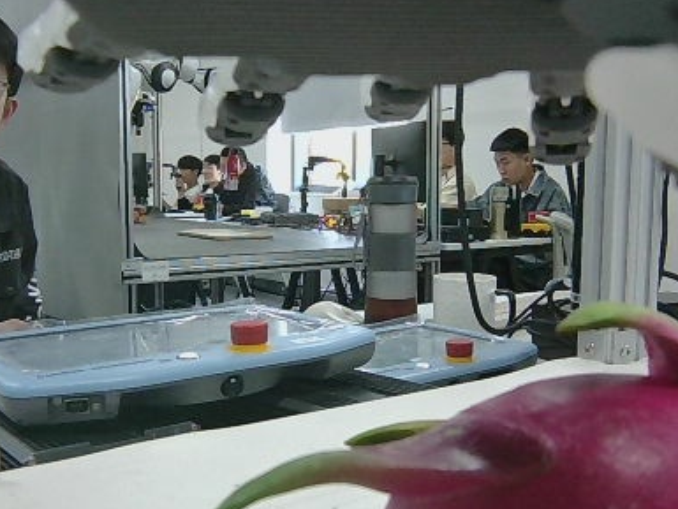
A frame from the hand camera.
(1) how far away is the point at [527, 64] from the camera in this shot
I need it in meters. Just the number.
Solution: 0.101
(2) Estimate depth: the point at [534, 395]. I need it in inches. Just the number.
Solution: 7.0
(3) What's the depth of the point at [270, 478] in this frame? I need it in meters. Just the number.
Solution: 0.159
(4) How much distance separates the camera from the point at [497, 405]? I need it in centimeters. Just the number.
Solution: 17.6
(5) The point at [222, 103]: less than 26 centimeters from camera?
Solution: yes
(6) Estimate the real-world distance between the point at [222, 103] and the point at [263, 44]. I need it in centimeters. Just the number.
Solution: 9.7
